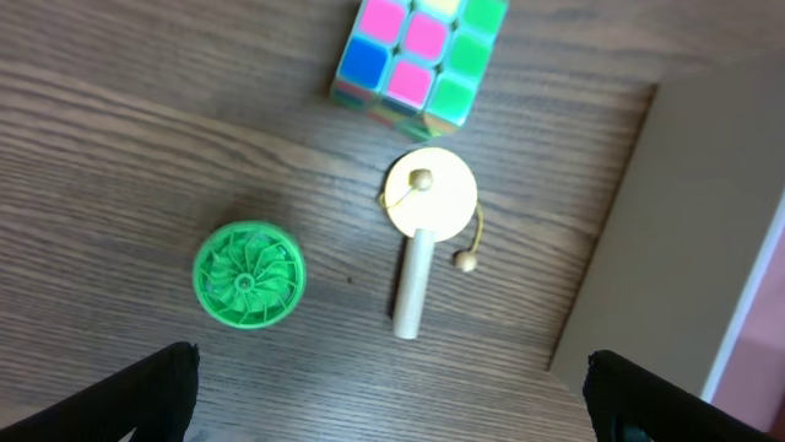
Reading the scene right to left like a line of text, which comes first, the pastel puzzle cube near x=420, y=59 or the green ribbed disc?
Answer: The pastel puzzle cube
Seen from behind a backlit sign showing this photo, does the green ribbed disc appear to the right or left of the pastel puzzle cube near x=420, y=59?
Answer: Right
